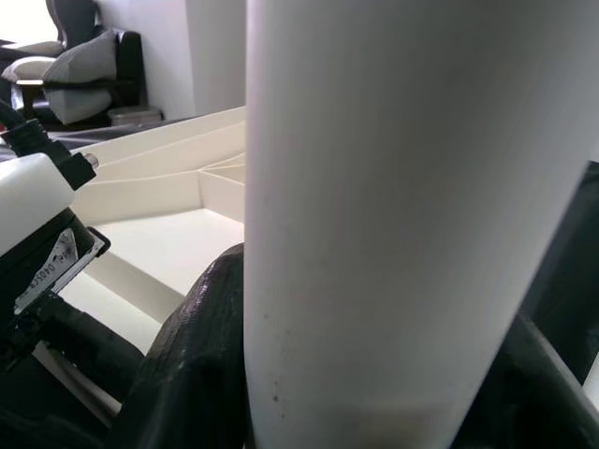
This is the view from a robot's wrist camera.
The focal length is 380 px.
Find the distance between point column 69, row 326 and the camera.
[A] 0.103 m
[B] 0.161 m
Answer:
B
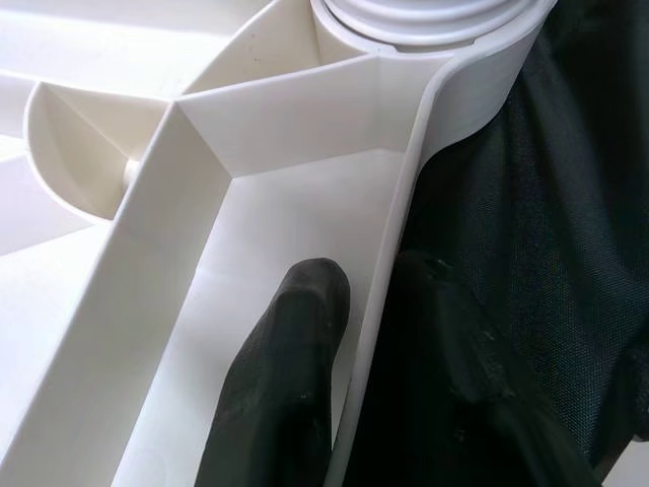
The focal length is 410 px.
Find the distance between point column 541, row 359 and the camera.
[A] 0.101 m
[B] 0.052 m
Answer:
A
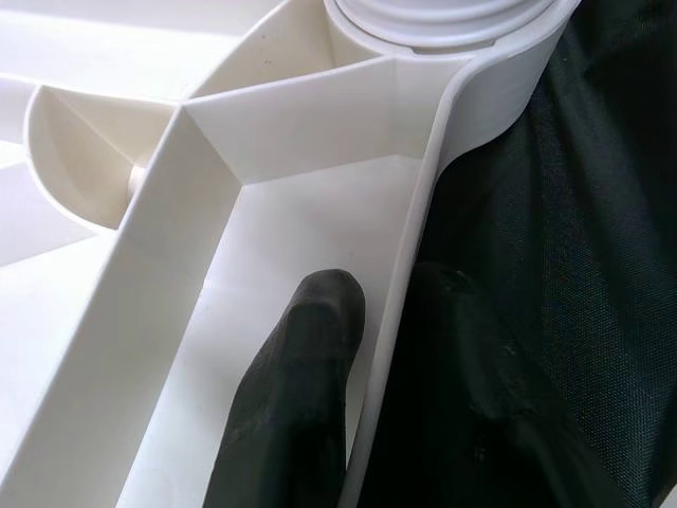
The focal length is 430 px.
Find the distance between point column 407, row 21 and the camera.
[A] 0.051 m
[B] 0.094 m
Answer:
B
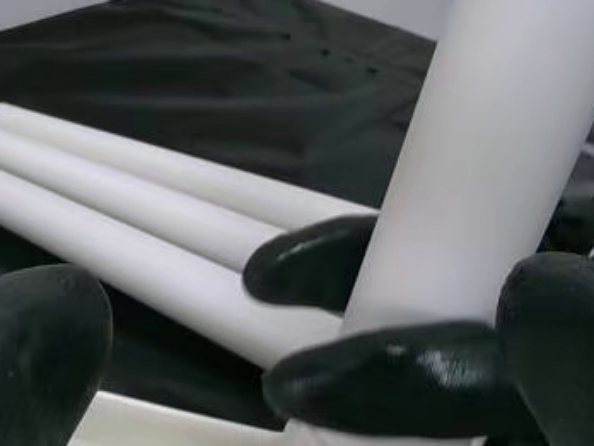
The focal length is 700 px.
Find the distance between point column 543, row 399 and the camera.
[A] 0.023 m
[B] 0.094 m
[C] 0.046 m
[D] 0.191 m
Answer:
B
